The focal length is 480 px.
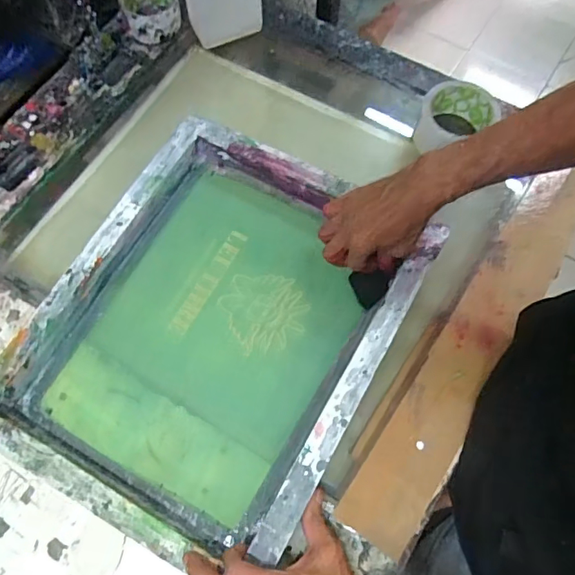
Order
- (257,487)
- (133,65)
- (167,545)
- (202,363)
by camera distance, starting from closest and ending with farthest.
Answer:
(167,545), (257,487), (202,363), (133,65)

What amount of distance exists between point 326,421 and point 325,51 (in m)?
0.54

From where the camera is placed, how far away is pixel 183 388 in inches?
20.43

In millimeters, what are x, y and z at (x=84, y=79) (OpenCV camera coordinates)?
(-283, -286, 681)

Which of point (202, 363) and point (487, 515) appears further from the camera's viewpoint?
point (202, 363)

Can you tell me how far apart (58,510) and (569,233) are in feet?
2.16

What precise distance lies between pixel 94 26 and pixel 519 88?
1853 mm

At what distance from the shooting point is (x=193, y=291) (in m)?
0.57

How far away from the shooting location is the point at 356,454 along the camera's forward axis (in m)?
0.51

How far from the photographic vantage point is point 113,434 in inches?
19.59

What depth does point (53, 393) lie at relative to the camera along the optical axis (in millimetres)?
513

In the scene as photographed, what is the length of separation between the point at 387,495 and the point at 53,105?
2.148 feet

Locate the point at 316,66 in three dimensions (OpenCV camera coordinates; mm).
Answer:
(42, -323, 737)

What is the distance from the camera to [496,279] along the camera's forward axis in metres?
0.58

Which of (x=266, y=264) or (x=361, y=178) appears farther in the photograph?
(x=361, y=178)

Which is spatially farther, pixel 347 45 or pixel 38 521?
pixel 347 45

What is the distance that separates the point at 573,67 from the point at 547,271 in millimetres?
1565

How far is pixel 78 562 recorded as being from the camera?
448mm

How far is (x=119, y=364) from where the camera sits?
1.740ft

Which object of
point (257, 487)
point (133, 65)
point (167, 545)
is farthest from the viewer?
point (133, 65)

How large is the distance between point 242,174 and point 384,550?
1.528 feet

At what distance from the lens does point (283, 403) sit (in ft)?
1.70

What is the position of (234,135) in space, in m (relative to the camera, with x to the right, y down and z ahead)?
(-0.066, -0.185, 0.605)
